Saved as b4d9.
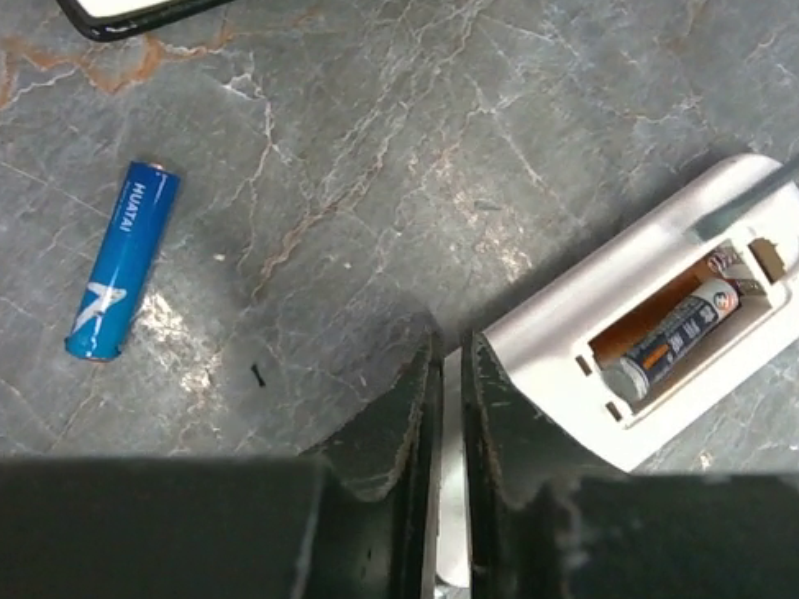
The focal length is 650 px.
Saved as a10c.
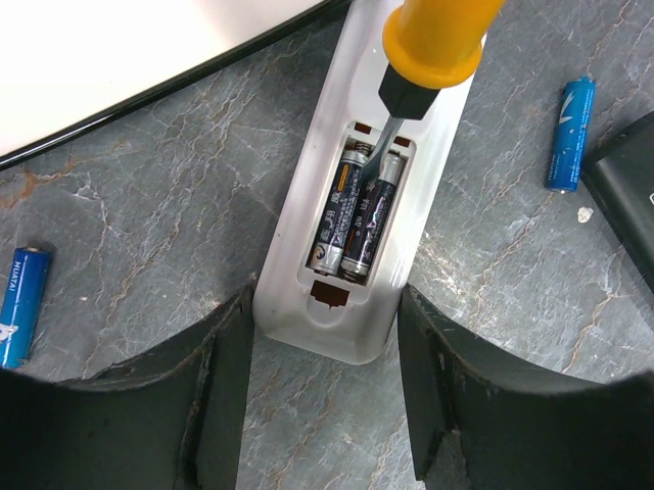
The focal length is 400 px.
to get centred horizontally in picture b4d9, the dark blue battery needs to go right.
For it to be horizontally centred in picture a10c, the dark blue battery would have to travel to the left.
